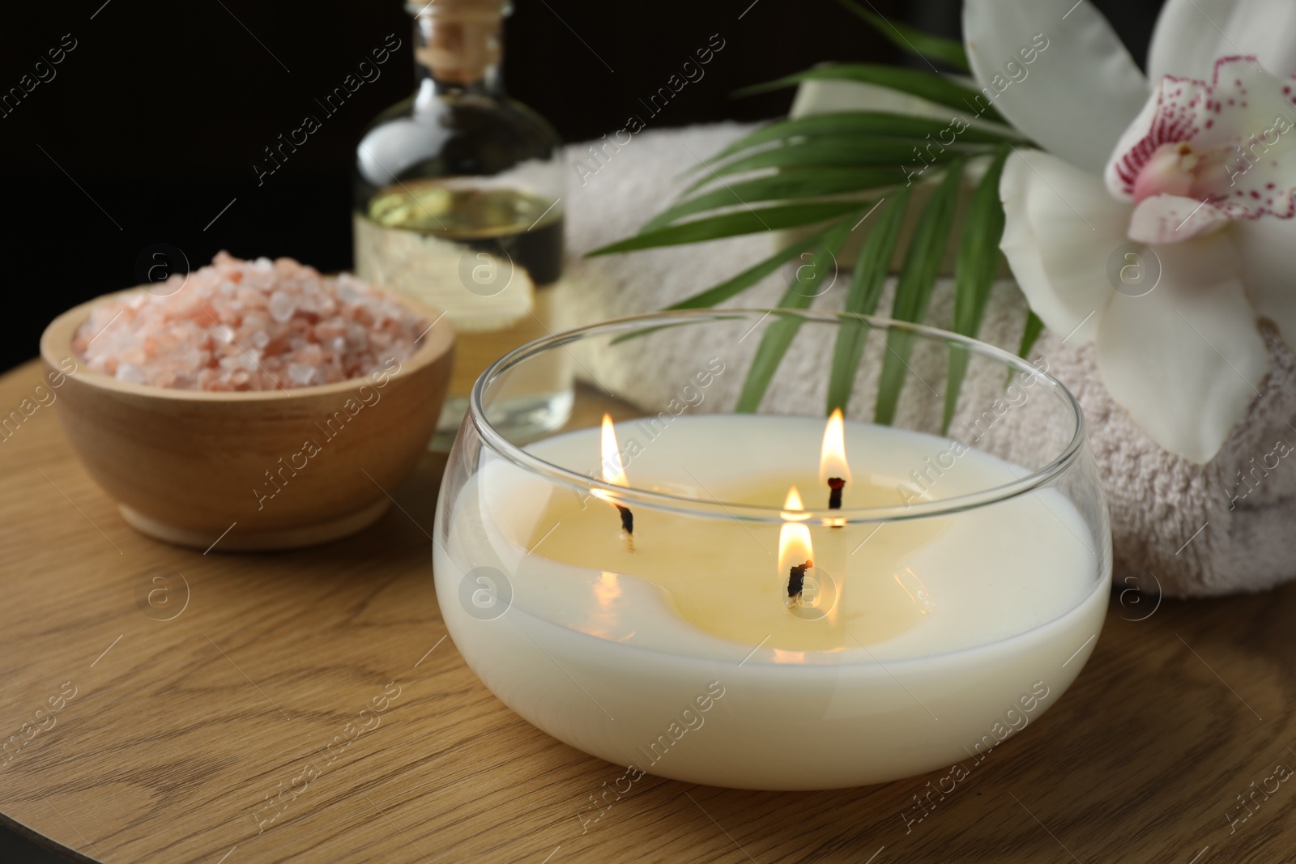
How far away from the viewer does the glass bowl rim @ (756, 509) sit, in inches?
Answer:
15.0
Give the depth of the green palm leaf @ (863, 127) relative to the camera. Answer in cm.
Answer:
56.8
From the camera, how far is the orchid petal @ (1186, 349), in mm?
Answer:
477
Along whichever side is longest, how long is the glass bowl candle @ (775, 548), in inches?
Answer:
5.9
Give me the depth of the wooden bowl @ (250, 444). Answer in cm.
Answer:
50.2
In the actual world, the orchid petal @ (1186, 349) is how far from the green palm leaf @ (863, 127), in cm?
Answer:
13.7
